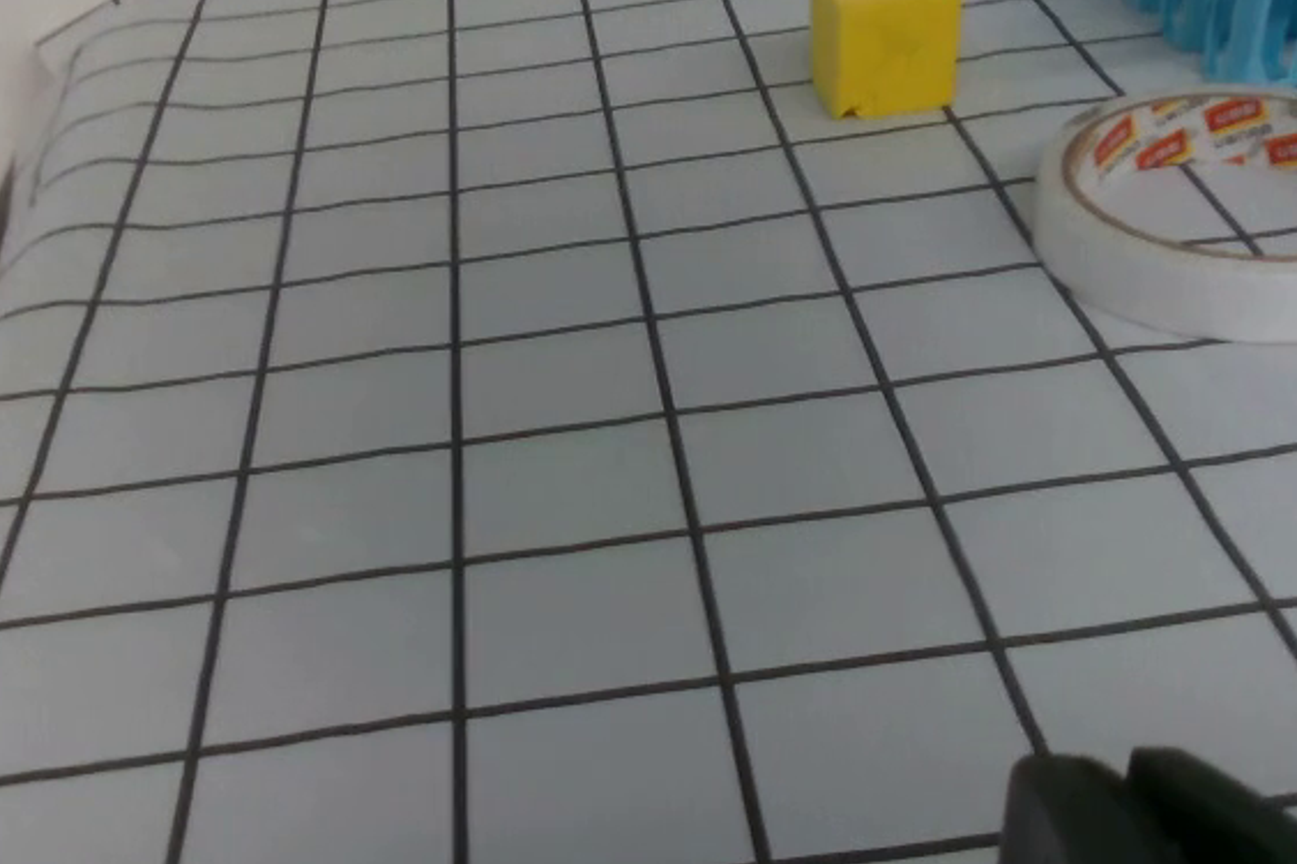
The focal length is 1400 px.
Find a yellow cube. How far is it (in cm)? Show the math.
Position in the image: (885, 28)
Edges: (812, 33), (959, 33)
Apparent size = 959 - 812 = 147 px
Physical size ~ 4.7 cm
Depth = focal length * physical size / apparent size = 1400 * 4.7 / 147 = 44.8 cm
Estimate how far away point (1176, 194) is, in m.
0.40
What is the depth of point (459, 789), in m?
0.27
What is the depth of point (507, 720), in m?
0.28
